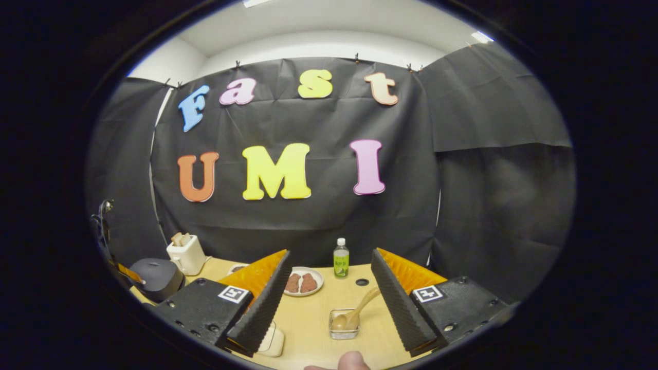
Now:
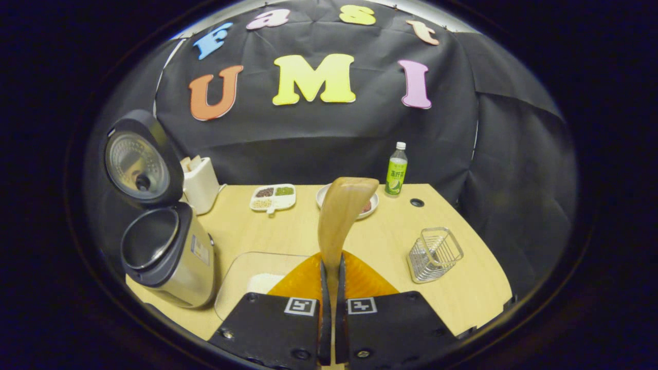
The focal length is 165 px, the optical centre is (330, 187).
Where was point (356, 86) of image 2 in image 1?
[311, 180]
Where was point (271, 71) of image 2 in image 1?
[240, 163]
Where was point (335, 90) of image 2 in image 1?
[293, 186]
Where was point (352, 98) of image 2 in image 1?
[308, 194]
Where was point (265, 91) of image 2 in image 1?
[237, 184]
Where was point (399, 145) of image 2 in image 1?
[339, 241]
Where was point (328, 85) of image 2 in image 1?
[286, 181]
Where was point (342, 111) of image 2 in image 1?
[300, 206]
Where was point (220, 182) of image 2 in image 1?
[206, 254]
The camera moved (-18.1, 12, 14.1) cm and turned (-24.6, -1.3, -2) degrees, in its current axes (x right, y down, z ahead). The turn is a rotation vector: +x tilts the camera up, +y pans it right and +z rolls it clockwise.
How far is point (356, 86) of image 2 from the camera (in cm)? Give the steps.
In image 1: (311, 180)
Lens distortion: too large to triangulate
Depth by eye ≈ 58.3 cm
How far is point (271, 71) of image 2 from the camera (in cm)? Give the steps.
In image 1: (240, 163)
Lens distortion: too large to triangulate
Depth by eye ≈ 50.8 cm
